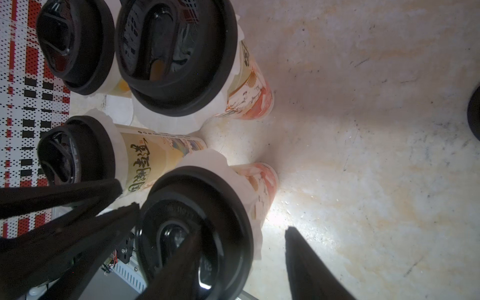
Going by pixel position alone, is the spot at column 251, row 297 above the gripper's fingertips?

no

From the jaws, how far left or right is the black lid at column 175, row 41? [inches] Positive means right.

-1.6

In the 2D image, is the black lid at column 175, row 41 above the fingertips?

yes

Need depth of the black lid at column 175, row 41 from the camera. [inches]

3.9

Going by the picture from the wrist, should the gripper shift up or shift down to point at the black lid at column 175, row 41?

up

